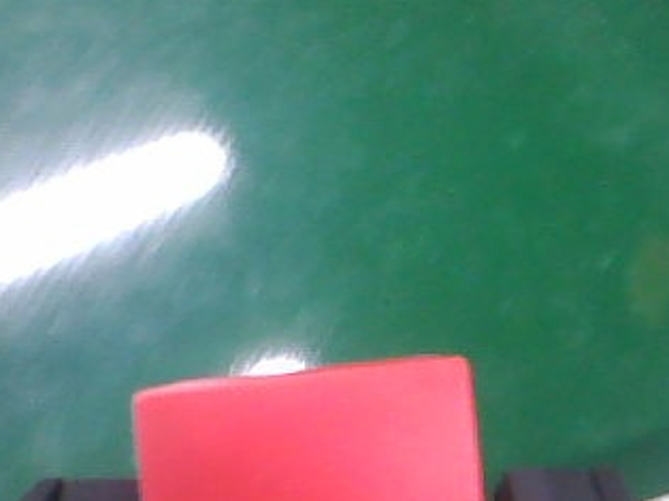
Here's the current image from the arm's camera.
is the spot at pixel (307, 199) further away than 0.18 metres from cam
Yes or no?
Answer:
yes
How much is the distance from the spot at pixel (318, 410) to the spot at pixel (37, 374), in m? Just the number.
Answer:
0.295
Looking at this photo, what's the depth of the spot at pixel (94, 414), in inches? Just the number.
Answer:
14.6
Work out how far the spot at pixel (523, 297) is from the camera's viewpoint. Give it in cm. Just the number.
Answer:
40.2
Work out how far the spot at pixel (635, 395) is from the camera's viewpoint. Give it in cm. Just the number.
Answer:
38.3
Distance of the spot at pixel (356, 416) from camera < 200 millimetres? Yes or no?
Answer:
yes
